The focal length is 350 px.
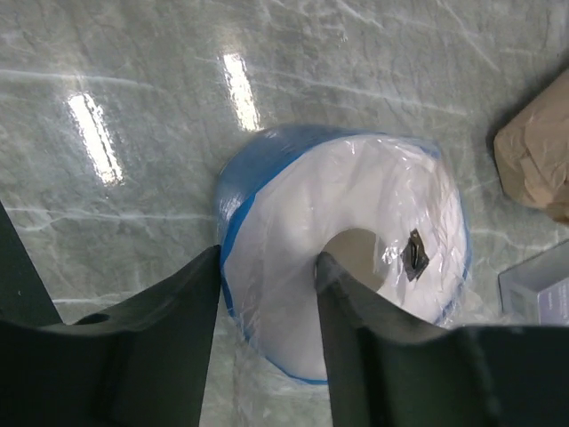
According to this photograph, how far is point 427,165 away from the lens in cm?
14.2

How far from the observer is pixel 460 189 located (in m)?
0.276

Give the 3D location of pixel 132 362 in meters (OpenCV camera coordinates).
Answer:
(-0.027, 0.026, 0.062)

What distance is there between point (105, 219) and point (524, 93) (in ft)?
1.047

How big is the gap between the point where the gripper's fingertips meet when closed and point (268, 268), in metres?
0.015

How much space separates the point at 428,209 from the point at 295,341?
0.078m

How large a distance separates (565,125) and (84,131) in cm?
28.5

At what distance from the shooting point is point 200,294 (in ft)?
0.363

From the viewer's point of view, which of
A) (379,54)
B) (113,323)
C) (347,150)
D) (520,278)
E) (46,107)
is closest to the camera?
(113,323)

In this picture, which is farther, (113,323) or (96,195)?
(96,195)

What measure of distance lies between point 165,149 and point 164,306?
0.149 m

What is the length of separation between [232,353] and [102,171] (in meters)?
0.157

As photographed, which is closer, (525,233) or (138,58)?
(138,58)

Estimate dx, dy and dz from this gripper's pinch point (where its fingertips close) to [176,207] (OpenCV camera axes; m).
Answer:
(-0.063, -0.023, 0.074)

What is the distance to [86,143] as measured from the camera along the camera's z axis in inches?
7.94

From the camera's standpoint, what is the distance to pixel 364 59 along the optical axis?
230 millimetres

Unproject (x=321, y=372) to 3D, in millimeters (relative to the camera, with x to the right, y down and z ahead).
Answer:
(17, 69, 152)

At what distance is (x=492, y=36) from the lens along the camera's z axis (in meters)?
0.250

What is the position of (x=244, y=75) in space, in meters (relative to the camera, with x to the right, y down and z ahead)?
(-0.024, -0.087, 0.214)

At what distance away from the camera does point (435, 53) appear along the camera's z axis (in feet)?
0.795

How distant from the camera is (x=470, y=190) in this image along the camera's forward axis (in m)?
0.279

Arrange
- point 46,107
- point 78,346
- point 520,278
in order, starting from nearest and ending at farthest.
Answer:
point 78,346
point 46,107
point 520,278

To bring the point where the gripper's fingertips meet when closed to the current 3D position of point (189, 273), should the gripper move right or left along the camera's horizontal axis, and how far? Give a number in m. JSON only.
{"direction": "left", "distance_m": 0.024}

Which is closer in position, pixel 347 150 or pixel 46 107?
pixel 347 150

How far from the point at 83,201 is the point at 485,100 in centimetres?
29.1

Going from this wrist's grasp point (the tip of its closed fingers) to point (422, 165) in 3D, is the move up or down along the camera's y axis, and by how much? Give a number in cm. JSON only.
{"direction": "up", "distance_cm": 3.8}

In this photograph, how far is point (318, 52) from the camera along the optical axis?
22.2 cm
